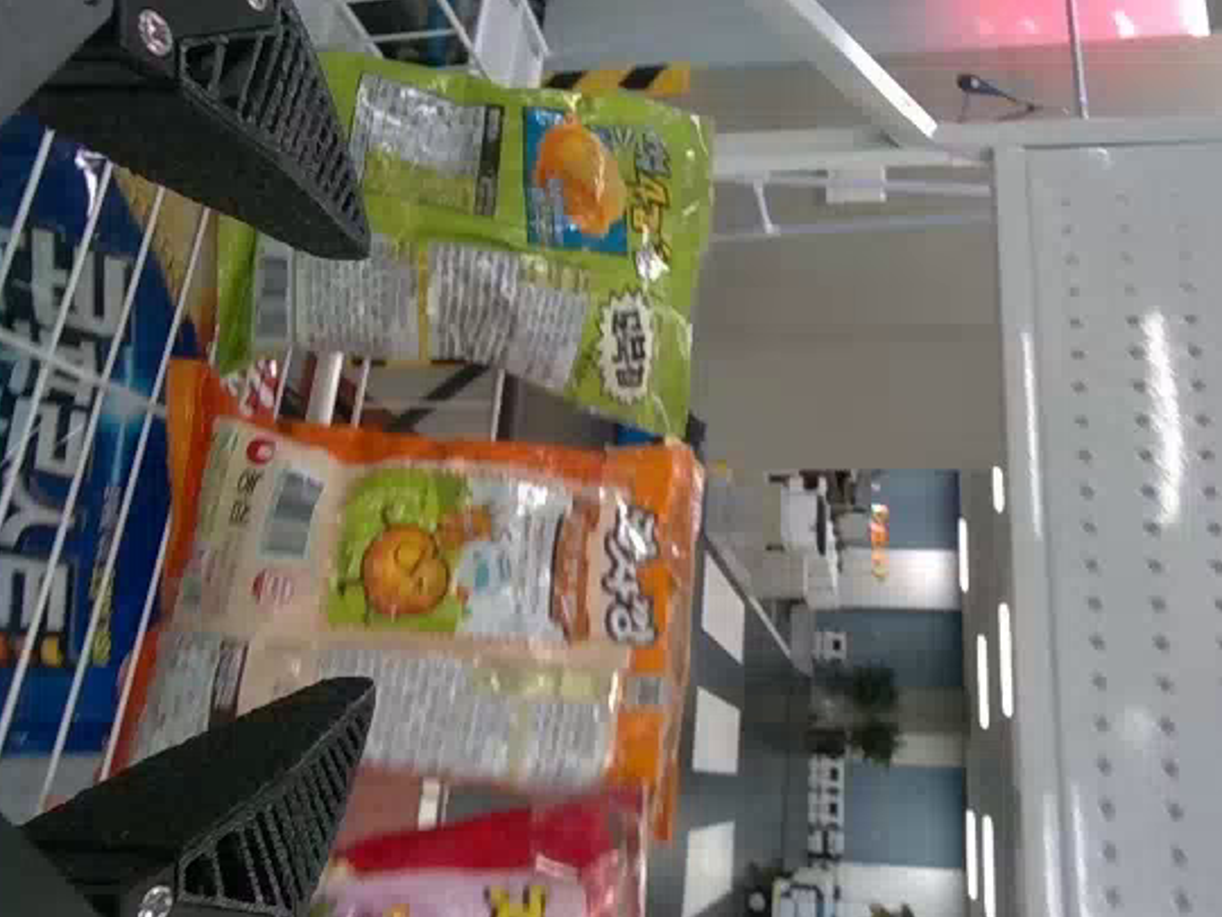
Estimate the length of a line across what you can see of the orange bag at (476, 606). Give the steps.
Real size ~ 21.6 cm
Endpoints: (166, 562), (688, 637)
Size in pixels = sqrt((688 - 166)**2 + (637 - 562)**2) = 527 px
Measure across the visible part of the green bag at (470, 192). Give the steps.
Real size ~ 13.0 cm
Endpoints: (448, 357), (486, 82)
Size in pixels = sqrt((486 - 448)**2 + (357 - 82)**2) = 278 px
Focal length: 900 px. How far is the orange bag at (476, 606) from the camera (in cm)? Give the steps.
Distance from the camera = focal length * real size / size in pixels = 900 * 21.6 / 527 = 36.9 cm
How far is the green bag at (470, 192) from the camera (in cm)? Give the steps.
Distance from the camera = focal length * real size / size in pixels = 900 * 13.0 / 278 = 42.1 cm
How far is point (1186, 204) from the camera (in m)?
0.413
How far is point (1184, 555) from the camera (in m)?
0.366
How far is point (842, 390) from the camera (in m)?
1.936
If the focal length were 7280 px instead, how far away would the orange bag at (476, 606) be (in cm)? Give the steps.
Distance from the camera = focal length * real size / size in pixels = 7280 * 21.6 / 527 = 298.4 cm
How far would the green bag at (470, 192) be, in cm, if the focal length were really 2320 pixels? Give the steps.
Distance from the camera = focal length * real size / size in pixels = 2320 * 13.0 / 278 = 108.5 cm
